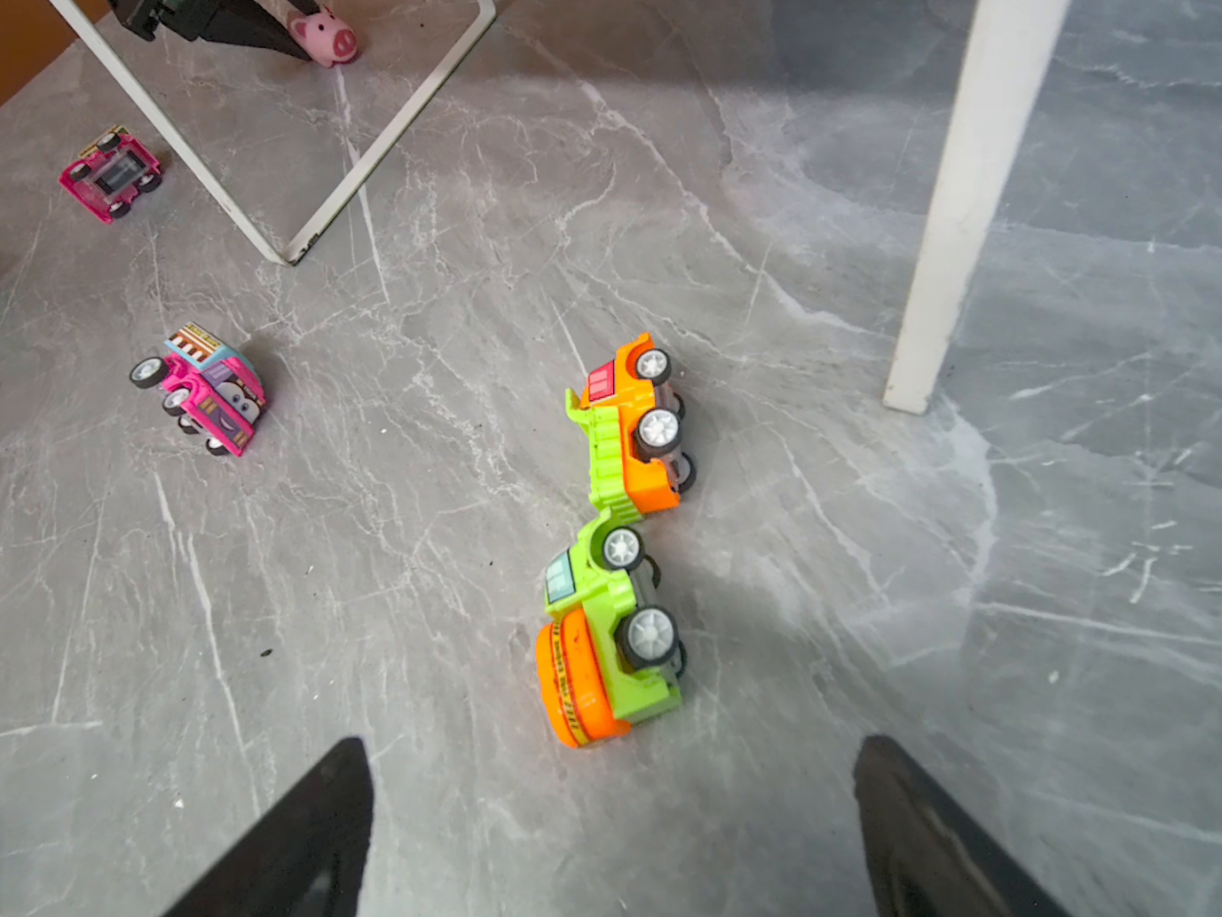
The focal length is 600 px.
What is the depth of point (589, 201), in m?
0.266
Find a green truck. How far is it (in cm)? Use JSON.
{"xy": [607, 622], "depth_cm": 14.9}
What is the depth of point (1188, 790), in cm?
12.8
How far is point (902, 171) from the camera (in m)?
0.232
